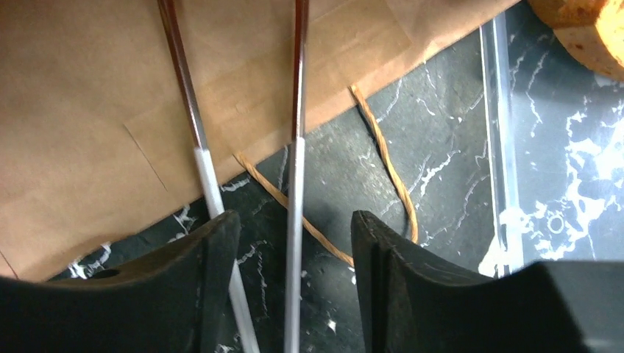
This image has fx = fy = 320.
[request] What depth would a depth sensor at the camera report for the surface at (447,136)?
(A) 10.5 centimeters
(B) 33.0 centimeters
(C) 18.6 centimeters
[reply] (C) 18.6 centimeters
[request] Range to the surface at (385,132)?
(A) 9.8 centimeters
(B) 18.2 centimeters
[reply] (B) 18.2 centimeters
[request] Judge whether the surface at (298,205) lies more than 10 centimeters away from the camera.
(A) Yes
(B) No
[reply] (A) Yes
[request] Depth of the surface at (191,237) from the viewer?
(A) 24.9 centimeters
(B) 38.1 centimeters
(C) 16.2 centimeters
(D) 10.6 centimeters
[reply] (D) 10.6 centimeters
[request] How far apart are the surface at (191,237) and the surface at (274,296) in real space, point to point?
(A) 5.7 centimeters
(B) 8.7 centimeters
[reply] (B) 8.7 centimeters
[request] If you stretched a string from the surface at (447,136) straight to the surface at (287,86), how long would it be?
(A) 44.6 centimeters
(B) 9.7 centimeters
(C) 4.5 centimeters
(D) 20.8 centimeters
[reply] (B) 9.7 centimeters
